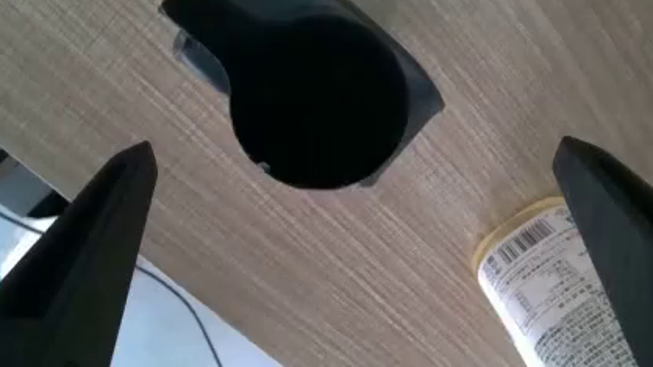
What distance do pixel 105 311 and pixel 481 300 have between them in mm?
219

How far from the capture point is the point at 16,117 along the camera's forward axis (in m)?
0.22

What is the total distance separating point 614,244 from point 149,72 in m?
0.18

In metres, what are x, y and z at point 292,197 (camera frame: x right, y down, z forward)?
(-0.016, 0.007, 0.241)

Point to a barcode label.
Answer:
[564,319]

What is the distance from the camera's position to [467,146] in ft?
0.78

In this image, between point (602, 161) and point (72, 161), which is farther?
point (72, 161)

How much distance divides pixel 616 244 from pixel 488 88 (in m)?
0.14

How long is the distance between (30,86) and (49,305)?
17.0cm

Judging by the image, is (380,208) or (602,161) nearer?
(602,161)

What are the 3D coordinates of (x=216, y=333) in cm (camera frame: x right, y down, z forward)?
(-25.5, 34.7, 117.3)

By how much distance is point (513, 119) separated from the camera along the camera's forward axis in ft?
0.77

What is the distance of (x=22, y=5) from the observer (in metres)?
0.20

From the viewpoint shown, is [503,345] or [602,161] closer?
[602,161]

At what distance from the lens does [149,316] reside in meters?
1.14

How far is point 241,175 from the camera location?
235mm

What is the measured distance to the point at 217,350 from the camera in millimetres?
1183

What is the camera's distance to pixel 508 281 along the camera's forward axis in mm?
234
